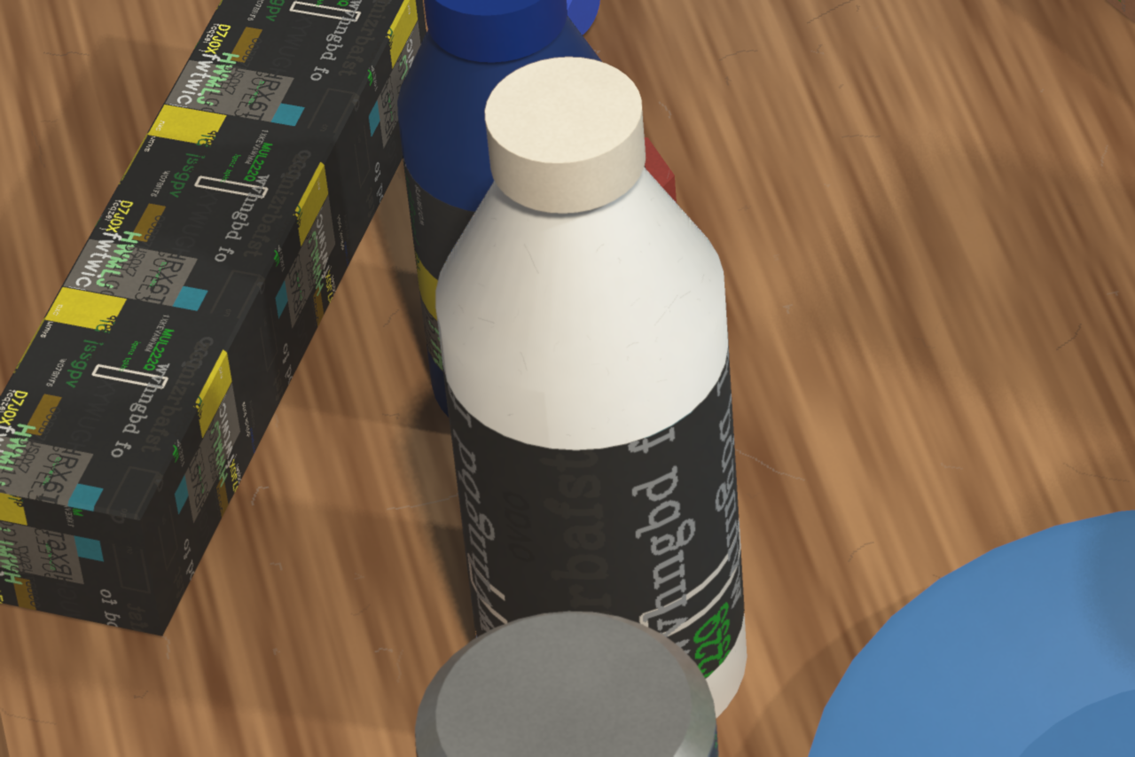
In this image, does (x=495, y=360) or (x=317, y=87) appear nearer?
(x=495, y=360)

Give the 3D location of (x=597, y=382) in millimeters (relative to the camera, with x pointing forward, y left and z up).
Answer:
(911, -6, -1)

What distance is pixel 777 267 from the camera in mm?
1091

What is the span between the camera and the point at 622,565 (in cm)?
94.8

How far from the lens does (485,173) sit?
0.997 metres

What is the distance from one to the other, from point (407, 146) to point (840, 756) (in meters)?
0.163

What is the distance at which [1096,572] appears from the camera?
0.997m

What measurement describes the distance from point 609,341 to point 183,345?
15.3 centimetres

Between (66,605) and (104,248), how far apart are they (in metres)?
0.084

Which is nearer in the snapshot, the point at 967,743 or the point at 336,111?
the point at 967,743

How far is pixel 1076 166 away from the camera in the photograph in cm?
110.8

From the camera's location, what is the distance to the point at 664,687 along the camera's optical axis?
82.6 cm

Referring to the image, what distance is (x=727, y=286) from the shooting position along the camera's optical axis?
108.7 centimetres

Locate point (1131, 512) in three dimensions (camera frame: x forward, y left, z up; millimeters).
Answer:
(1003, -120, -29)

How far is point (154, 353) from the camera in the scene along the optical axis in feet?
3.378

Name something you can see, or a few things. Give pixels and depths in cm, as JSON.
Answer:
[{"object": "bottle", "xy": [591, 379], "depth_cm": 91.1}]

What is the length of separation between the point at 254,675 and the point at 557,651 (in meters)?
0.192

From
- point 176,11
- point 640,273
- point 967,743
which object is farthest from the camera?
point 176,11
